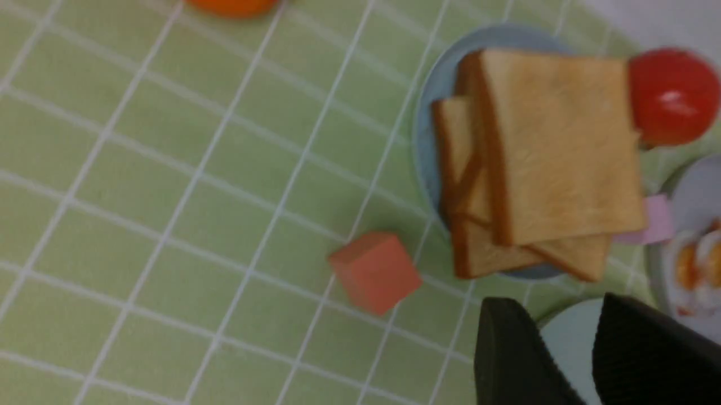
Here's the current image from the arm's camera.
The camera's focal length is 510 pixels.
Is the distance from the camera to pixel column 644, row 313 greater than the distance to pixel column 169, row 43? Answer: No.
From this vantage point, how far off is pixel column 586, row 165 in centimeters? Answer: 30.3 centimeters.
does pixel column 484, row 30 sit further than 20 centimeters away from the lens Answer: Yes.
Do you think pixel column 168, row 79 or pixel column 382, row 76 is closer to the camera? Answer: Pixel column 168, row 79.
